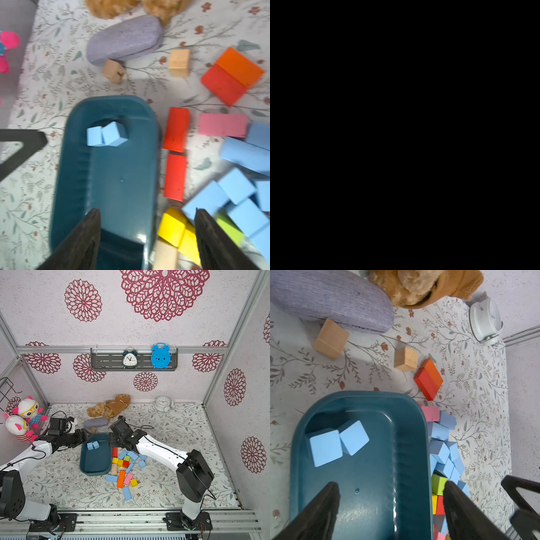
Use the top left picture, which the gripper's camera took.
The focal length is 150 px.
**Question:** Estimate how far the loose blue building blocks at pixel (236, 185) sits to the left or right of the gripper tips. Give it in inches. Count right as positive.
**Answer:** 4.2

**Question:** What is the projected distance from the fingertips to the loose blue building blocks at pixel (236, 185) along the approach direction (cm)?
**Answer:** 7.6

